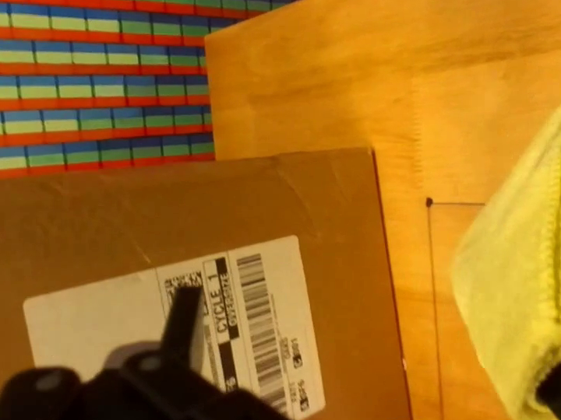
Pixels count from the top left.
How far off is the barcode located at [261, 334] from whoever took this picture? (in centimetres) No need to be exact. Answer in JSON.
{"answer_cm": 30}
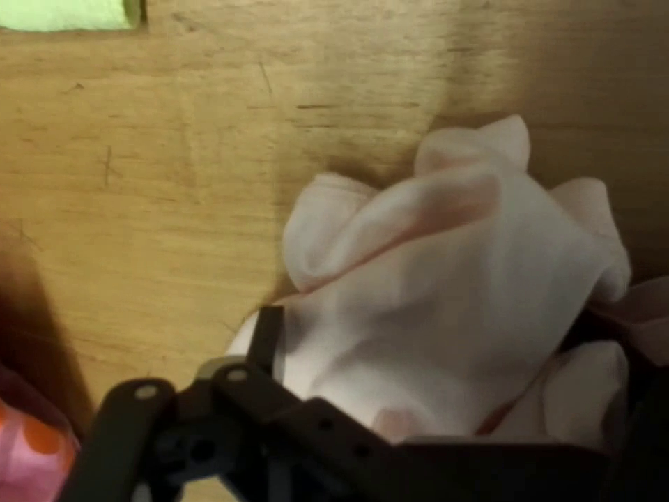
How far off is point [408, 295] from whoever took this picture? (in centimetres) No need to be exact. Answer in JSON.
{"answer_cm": 15}
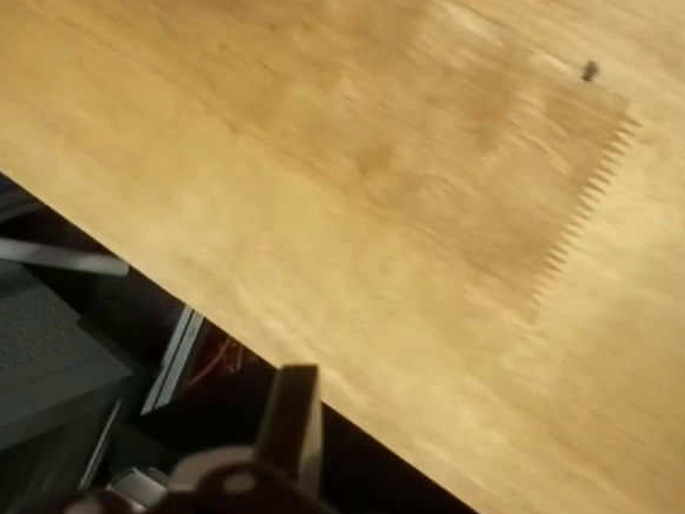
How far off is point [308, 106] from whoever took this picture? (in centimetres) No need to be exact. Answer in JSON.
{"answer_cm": 31}
